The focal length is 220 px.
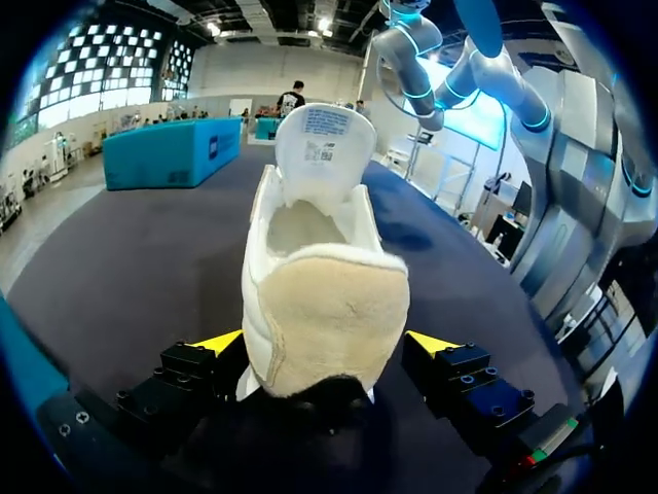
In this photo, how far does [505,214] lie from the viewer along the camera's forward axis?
191.3 cm

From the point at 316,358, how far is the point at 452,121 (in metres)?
2.228

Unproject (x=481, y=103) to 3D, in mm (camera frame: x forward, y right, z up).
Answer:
(1297, 1472, 1417)

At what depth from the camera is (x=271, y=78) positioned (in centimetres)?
544.5

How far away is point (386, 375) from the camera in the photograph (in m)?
0.151

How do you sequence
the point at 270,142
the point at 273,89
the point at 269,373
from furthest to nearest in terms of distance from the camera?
the point at 273,89, the point at 270,142, the point at 269,373

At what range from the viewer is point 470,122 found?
1.450m

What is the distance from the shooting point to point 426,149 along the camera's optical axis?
3.422 metres

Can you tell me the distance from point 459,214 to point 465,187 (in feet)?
2.165

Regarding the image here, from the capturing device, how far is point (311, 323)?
6.6 centimetres

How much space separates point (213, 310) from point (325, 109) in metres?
0.184

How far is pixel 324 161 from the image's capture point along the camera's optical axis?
15.9cm

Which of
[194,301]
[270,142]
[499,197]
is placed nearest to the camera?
[194,301]

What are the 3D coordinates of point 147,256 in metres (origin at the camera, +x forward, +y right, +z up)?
(0.197, -0.217, -0.005)

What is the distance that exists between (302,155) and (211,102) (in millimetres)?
8657

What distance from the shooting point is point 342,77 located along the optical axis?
18.241 feet

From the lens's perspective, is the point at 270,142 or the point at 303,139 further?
the point at 270,142

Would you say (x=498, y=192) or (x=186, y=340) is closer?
(x=186, y=340)

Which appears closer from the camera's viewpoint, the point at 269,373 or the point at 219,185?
the point at 269,373

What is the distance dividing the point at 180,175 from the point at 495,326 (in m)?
0.599

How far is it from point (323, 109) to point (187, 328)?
0.651ft

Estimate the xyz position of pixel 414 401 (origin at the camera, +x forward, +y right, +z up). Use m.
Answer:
(0.131, 0.069, -0.118)

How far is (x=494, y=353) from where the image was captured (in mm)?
174
